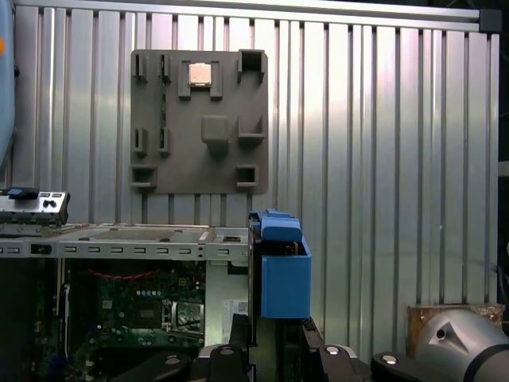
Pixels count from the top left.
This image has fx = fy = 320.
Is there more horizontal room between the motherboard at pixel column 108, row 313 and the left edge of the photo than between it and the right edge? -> No
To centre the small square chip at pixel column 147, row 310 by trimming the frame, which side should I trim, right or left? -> Right
